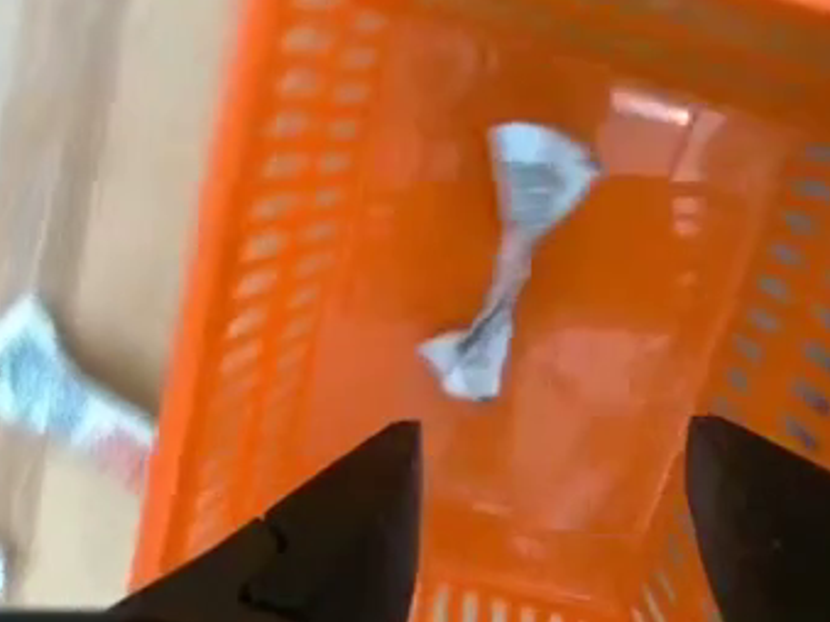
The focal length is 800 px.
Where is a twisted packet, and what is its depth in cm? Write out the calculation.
Location: (505, 258)
Opposite edges: (465, 398), (552, 130)
Size in the image = √((552 - 465)² + (398 - 130)²) = 282 px
Actual size ≈ 6.1 cm
Depth = focal length · actual size / size in the image = 800 · 6.1 / 282 = 17.3 cm
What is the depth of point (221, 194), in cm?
12.1
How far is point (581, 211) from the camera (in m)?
0.171
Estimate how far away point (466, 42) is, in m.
0.165
